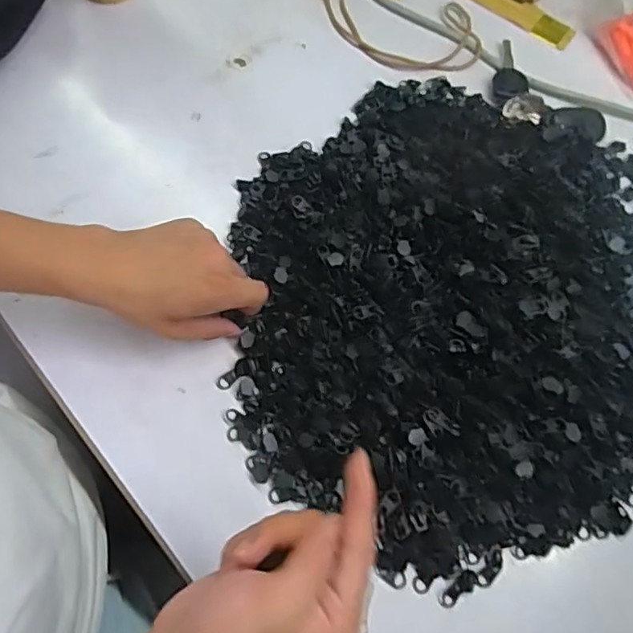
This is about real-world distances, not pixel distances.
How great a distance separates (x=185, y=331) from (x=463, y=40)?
1.311ft

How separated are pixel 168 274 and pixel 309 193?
0.15 metres

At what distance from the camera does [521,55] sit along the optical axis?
0.57 meters

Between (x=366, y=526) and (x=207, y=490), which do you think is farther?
(x=207, y=490)

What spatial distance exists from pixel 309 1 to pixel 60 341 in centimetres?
41.6

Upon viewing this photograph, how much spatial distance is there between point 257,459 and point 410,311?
0.15 m

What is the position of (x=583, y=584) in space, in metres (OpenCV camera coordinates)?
(0.172, 0.172, 0.438)

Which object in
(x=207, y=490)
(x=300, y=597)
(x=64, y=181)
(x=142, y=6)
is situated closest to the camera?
(x=300, y=597)

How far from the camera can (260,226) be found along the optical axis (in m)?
0.47

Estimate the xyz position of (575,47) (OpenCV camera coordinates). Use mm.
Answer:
(259, -275, 593)

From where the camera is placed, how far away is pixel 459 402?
431 mm

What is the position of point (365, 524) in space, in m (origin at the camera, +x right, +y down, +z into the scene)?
(0.022, 0.101, 0.314)

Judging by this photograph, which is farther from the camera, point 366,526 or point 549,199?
point 549,199

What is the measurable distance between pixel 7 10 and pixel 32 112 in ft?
0.29

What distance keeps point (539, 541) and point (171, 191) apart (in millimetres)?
378

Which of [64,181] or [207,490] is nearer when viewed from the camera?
[207,490]

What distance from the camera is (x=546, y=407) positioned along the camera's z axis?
0.44m

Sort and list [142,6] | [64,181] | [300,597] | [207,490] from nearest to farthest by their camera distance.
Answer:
1. [300,597]
2. [207,490]
3. [64,181]
4. [142,6]

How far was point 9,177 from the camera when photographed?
18.46 inches

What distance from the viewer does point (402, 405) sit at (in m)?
0.43

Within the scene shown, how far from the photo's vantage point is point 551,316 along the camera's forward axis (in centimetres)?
45.1

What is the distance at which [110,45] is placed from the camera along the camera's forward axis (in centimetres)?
52.2

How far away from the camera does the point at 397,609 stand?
421mm
